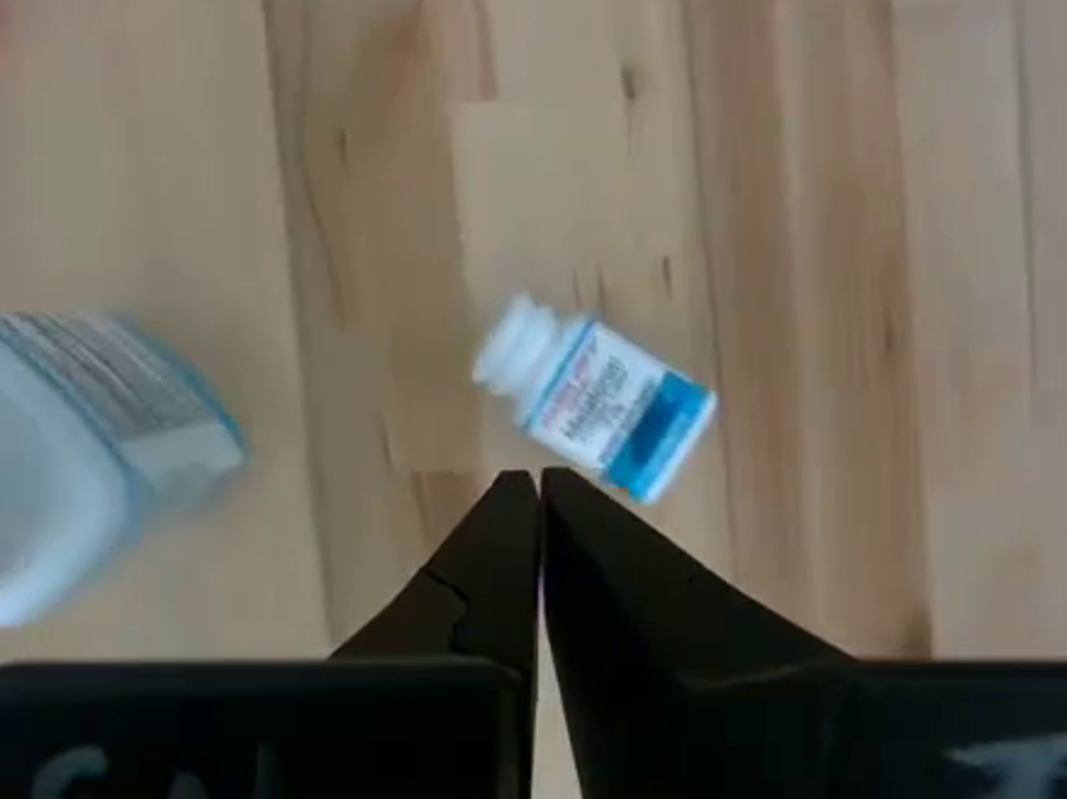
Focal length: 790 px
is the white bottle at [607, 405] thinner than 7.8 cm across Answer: Yep.
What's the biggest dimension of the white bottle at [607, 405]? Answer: 8.4 cm.
